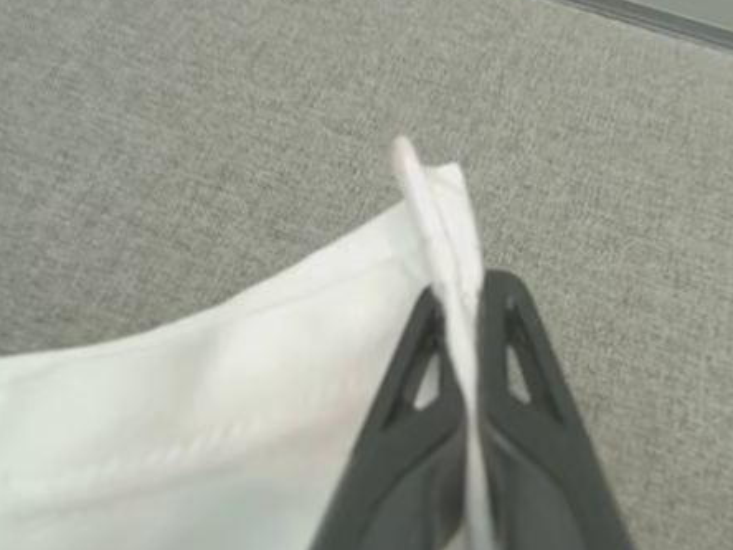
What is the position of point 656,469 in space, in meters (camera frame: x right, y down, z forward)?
(0.045, 0.031, 0.126)

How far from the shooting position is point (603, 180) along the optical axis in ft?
0.52

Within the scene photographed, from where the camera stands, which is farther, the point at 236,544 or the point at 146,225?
the point at 146,225

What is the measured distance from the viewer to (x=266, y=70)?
179mm

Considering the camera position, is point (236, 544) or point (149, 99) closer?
point (236, 544)

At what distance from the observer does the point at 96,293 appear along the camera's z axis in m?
0.15

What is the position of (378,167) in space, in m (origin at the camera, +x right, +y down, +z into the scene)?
(0.002, -0.021, 0.162)

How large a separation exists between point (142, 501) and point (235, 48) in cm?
10.1

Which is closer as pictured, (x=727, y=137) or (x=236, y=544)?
(x=236, y=544)

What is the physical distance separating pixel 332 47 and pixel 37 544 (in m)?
0.11

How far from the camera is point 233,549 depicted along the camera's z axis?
0.12 m

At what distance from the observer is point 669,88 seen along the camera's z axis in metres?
0.17

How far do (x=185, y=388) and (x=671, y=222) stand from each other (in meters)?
0.09

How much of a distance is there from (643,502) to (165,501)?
0.237ft

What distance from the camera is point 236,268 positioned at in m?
0.15

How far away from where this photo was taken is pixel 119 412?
0.445 ft

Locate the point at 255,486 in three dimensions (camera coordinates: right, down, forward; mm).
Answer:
(-17, 32, 128)

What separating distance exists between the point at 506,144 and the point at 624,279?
38 millimetres

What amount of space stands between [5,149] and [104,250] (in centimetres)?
3.6

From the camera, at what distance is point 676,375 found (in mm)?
134

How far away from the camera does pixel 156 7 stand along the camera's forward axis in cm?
19.3
